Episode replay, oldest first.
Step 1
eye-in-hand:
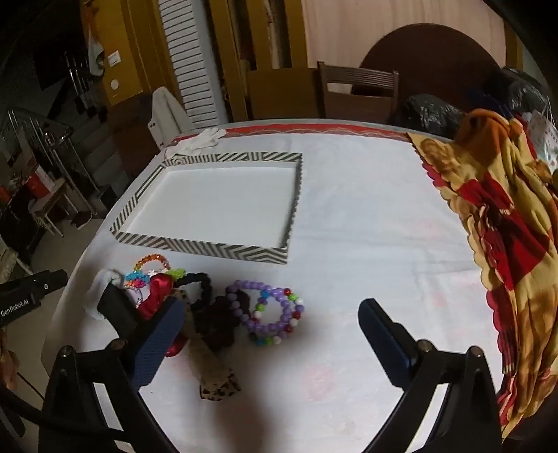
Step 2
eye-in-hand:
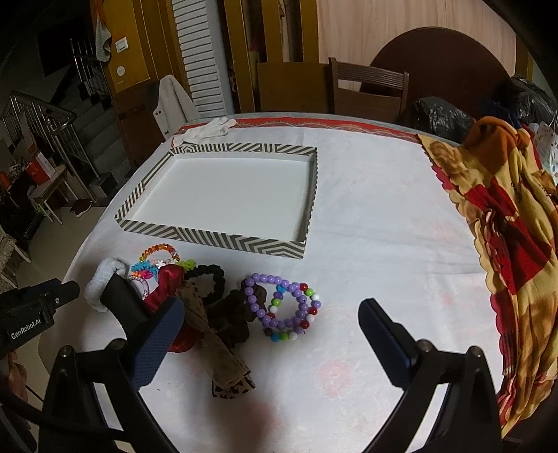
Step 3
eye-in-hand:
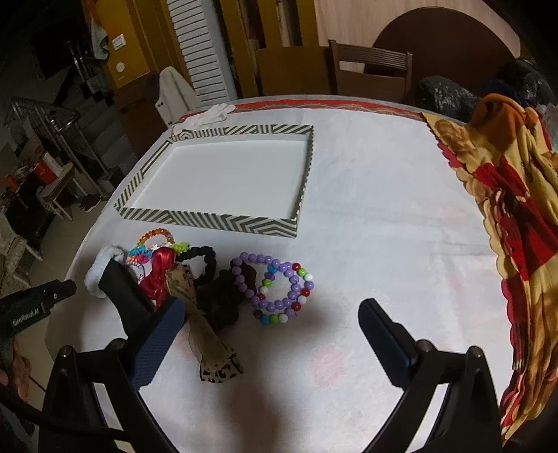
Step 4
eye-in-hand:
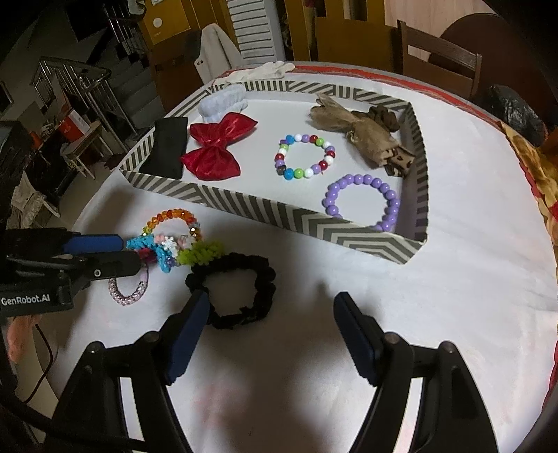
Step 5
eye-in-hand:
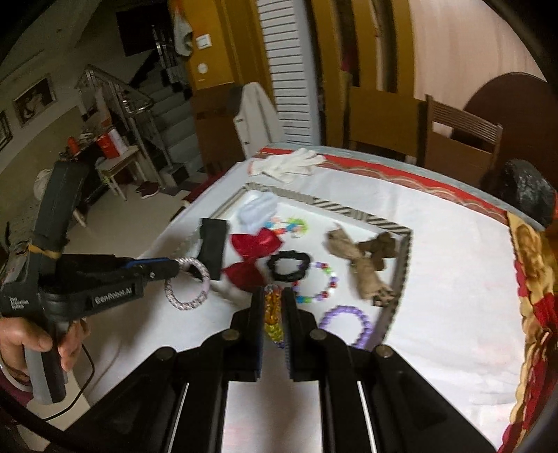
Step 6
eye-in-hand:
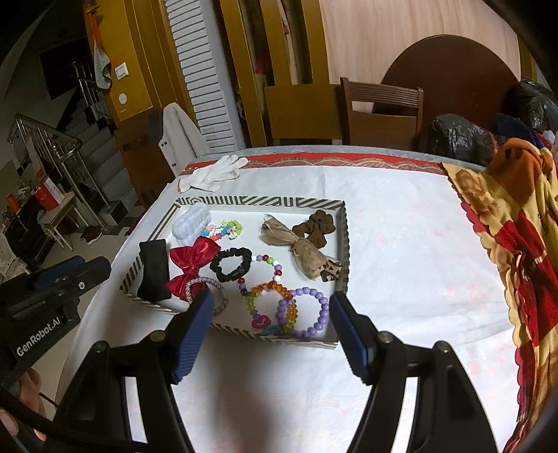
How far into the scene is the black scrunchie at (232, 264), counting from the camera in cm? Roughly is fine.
32 centimetres

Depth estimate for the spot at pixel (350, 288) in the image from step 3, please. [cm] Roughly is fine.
22 centimetres

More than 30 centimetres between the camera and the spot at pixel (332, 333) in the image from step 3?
no

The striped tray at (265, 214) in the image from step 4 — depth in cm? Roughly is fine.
16 centimetres

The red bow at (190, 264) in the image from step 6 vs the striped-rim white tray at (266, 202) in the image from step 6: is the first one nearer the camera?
yes

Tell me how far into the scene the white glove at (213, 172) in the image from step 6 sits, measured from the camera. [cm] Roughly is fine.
51 centimetres

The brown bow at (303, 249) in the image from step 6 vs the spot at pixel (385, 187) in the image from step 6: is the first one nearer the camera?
yes

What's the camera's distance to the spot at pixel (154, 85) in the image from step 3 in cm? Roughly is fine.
75 centimetres

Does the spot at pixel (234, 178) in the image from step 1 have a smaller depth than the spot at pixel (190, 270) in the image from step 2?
no

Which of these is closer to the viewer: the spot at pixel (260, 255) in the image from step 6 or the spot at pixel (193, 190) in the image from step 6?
the spot at pixel (260, 255) in the image from step 6

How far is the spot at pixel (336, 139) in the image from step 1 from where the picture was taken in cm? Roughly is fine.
50 centimetres

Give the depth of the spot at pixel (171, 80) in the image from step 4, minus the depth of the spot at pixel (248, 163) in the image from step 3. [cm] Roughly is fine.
41 centimetres

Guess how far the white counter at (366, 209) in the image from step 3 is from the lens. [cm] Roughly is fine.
27 centimetres

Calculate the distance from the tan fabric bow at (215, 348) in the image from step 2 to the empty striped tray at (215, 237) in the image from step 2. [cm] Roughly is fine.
14 centimetres

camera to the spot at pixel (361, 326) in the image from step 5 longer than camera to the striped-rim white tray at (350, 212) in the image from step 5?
no

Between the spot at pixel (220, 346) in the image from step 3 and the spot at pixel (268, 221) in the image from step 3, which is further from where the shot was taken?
the spot at pixel (268, 221) in the image from step 3

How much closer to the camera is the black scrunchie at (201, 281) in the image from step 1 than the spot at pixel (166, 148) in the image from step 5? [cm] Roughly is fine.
180 centimetres

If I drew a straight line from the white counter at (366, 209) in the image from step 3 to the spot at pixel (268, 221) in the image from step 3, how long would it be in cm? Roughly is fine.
14 centimetres

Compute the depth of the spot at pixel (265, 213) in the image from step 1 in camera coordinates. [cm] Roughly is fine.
34 centimetres

